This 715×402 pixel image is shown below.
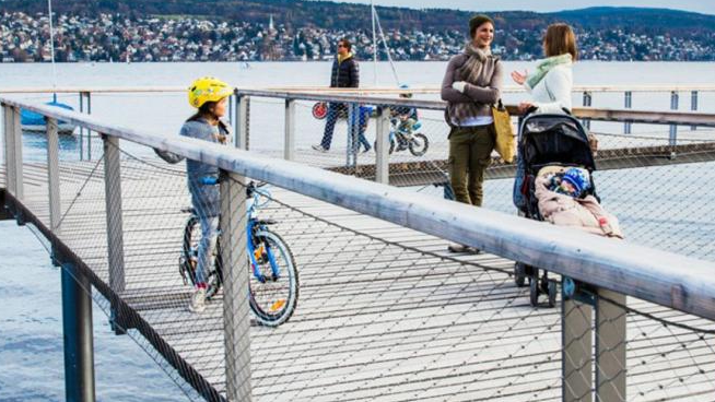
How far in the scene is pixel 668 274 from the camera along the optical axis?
1.69 meters

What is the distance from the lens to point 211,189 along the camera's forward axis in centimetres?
631

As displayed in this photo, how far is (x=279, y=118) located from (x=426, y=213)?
66.2m

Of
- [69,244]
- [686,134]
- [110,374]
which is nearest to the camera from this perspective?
[69,244]

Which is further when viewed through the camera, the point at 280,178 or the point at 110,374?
the point at 110,374

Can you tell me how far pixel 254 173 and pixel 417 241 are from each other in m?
5.11

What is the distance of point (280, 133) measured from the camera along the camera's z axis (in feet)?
156

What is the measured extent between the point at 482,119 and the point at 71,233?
3.24 metres

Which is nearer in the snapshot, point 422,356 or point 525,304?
point 422,356

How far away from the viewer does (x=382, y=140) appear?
1072cm

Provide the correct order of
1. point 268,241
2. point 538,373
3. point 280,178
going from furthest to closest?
point 268,241, point 538,373, point 280,178

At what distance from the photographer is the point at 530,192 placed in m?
6.20

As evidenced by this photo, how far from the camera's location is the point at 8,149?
1031cm

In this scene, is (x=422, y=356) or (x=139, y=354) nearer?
(x=422, y=356)

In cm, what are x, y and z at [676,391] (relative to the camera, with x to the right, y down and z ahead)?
(132, 79, 468)

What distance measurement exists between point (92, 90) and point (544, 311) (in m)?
11.2

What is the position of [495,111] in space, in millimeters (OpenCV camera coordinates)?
(995, -644, 7983)

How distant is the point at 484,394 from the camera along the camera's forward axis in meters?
4.63

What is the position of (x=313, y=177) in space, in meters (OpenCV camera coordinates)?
(-0.13, -0.07, 3.25)

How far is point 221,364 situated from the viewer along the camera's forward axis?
4.97m

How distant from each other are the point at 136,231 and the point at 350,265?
255 cm

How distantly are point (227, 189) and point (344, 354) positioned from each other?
148cm

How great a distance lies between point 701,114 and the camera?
728cm
